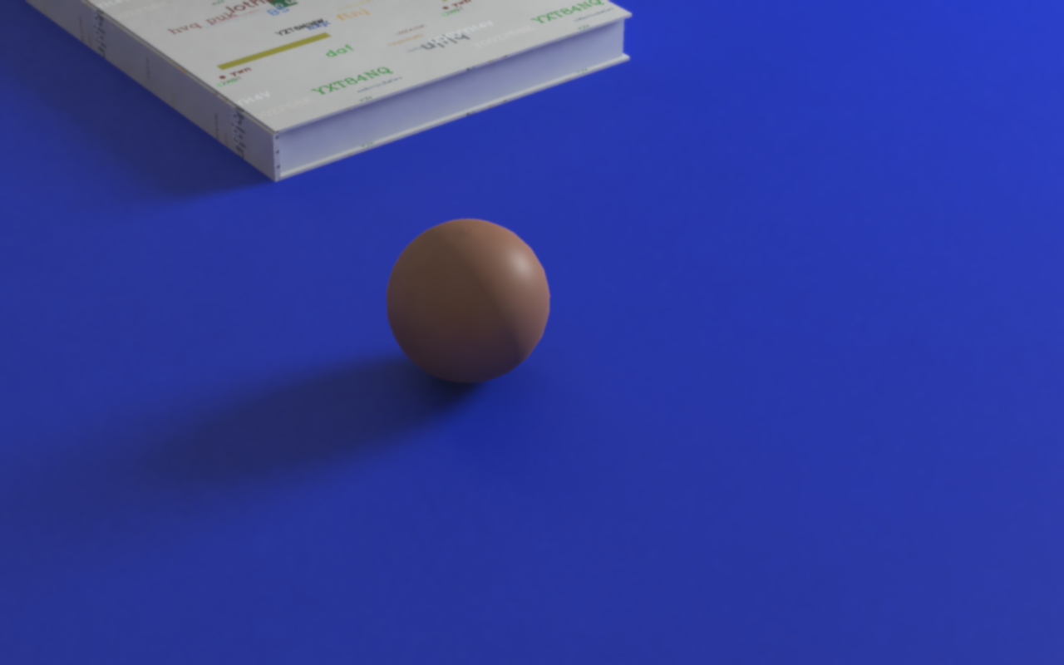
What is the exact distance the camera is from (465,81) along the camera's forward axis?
28.50 inches

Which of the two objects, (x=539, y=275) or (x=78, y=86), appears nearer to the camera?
(x=539, y=275)

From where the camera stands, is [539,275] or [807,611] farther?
[539,275]

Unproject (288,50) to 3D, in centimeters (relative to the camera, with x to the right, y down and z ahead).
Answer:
(-7.8, -9.0, 72.7)

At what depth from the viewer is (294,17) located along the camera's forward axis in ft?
2.453

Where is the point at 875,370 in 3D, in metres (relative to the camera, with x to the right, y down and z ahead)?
(0.092, 0.010, 0.610)

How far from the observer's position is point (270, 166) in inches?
27.14

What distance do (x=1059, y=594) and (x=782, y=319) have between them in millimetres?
129

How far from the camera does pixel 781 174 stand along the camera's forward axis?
69.9 cm

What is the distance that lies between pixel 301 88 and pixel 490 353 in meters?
0.161

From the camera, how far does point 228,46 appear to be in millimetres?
729

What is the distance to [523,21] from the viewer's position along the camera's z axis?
74.8 cm

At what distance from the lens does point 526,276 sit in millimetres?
581

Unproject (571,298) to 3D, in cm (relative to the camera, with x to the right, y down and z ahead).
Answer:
(1.1, -0.9, 63.7)

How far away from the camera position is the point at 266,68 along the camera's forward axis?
28.20 inches

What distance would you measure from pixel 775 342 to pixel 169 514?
0.570ft

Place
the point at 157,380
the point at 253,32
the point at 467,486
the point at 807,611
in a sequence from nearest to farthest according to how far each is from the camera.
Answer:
the point at 807,611
the point at 467,486
the point at 157,380
the point at 253,32

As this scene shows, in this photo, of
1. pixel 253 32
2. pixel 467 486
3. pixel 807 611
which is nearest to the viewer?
pixel 807 611

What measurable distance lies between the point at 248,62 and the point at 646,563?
0.256 m

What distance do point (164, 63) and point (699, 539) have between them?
0.273 m

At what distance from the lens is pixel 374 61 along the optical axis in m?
0.722

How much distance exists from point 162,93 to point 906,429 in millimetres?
279
